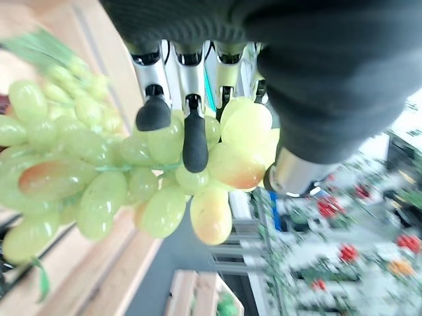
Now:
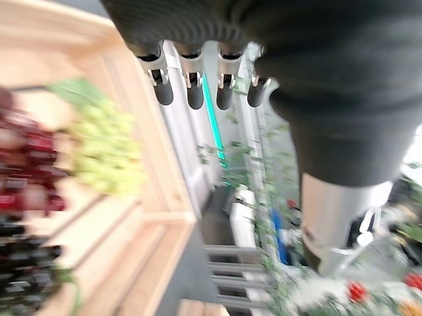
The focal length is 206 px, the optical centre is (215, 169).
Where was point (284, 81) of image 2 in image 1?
on the gripper
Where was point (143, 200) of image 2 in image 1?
hidden
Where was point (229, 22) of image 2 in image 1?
on the gripper
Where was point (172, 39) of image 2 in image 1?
on the gripper
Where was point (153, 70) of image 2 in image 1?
on the gripper
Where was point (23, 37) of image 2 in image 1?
out of view
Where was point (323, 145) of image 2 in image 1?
on the gripper
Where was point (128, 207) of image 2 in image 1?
hidden
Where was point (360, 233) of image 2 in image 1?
moved
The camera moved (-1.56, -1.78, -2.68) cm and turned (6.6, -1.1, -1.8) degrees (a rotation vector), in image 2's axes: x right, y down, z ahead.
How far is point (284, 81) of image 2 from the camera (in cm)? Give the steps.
Match in image 1: it moves with the camera, so can't triangulate
Estimated depth ≈ 6.1 cm
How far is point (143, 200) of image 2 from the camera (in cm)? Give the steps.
Match in image 1: hidden, so can't triangulate
Estimated depth ≈ 43.1 cm
